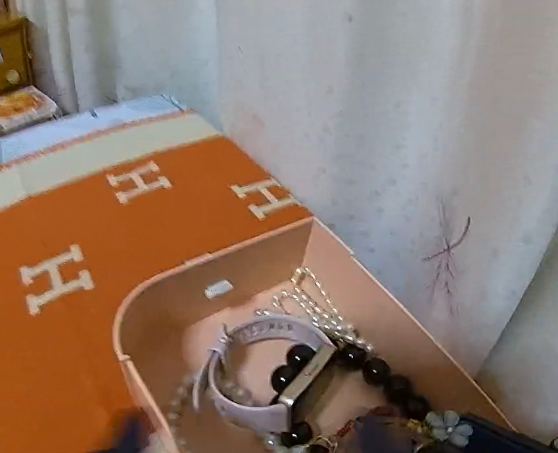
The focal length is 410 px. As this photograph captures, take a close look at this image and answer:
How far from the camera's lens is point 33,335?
199 mm

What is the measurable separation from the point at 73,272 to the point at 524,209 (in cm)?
26.2

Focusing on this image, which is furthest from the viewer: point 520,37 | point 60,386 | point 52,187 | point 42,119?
point 42,119

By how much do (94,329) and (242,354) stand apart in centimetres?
8.7

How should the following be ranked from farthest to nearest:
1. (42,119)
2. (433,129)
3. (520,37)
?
(42,119) → (433,129) → (520,37)

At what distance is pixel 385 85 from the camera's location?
0.843 feet

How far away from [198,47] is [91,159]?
197 millimetres

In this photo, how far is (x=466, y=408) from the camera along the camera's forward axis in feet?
0.555

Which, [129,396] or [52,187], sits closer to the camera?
[129,396]

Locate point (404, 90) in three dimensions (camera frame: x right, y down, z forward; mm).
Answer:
(84, -94, 254)

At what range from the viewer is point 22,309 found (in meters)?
0.211

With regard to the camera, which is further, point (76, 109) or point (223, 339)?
point (76, 109)

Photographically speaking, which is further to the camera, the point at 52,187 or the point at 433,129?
the point at 52,187

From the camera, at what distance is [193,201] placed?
31.1 cm

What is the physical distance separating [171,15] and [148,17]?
0.125 ft

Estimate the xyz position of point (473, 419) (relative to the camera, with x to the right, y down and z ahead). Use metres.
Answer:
(0.080, 0.072, 0.134)

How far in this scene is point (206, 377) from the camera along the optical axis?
177mm

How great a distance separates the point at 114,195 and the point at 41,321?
12.8 centimetres

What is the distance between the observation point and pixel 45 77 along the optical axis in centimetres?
79.5

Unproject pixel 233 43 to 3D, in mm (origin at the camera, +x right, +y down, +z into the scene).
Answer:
(-36, -165, 331)

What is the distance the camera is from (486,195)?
0.191 metres

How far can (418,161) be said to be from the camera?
0.271m

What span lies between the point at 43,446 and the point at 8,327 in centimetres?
8.3
